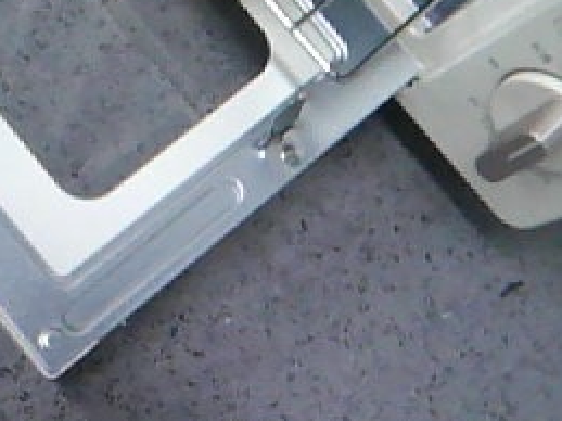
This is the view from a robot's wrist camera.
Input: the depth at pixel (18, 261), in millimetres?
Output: ~303 millimeters
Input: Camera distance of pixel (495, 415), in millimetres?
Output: ~395 millimeters
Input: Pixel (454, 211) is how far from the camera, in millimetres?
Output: ~410 millimeters
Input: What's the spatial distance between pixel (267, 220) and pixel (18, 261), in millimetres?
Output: ~104 millimeters
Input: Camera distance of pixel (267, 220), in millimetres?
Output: ~378 millimeters
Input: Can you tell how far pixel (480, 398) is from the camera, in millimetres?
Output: ~394 millimeters
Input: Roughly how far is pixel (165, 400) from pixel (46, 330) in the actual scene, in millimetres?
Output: ~61 millimeters
